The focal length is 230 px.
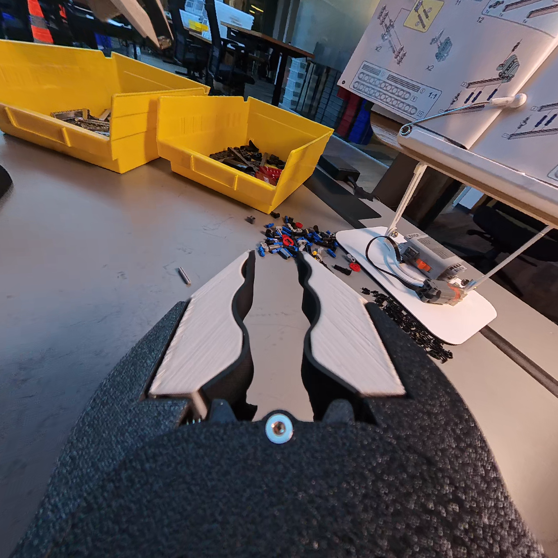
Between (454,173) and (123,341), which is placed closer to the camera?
(123,341)

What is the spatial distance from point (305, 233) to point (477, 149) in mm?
207

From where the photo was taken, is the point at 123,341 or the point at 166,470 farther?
the point at 123,341

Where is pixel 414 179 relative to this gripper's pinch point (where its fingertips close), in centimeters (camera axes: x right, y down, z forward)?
(17.9, -11.8, 15.7)

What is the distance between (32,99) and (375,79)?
517mm

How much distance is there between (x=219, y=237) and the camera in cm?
30.6

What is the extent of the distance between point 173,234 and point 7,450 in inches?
8.61

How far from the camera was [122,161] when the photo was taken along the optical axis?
34.2 cm

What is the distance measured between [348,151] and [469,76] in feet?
14.096

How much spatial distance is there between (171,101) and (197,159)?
0.309 feet

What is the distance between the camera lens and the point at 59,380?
0.154 m

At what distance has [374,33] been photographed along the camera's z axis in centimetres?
26.7

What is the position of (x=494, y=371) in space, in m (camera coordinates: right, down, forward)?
(0.239, 0.103, 0.260)

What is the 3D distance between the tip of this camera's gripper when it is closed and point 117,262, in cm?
18.2

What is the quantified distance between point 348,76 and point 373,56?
0.100ft

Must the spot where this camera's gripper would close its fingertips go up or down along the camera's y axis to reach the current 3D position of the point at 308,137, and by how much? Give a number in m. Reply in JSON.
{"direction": "up", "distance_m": 0.305}

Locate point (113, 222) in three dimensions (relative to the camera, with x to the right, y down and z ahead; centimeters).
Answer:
(-19.4, -6.6, 27.5)

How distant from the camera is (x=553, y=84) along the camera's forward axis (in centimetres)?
20.2

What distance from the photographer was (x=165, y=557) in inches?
1.44

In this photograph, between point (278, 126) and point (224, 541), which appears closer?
point (224, 541)

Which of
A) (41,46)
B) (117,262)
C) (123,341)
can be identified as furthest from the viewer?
(41,46)

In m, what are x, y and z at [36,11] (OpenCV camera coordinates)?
(-1.662, -1.833, 1.602)

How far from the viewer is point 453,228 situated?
254.4 cm

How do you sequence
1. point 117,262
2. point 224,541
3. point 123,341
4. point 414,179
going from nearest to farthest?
point 224,541, point 123,341, point 117,262, point 414,179

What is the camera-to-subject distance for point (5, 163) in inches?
11.80

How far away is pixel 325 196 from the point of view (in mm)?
502

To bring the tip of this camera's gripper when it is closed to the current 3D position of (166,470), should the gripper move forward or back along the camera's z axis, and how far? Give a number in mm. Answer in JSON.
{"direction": "back", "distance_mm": 107}
